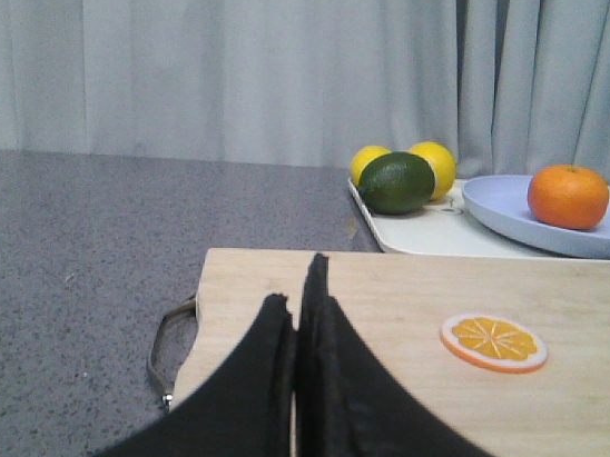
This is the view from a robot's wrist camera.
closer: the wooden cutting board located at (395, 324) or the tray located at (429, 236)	The wooden cutting board.
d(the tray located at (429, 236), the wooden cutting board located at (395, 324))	21.5 cm.
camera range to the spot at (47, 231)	47.3 cm.
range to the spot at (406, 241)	50.3 cm.
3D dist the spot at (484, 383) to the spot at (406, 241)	23.5 cm.
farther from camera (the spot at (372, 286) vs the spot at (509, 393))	The spot at (372, 286).
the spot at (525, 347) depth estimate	30.5 cm.
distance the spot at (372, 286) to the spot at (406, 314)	4.0 cm.
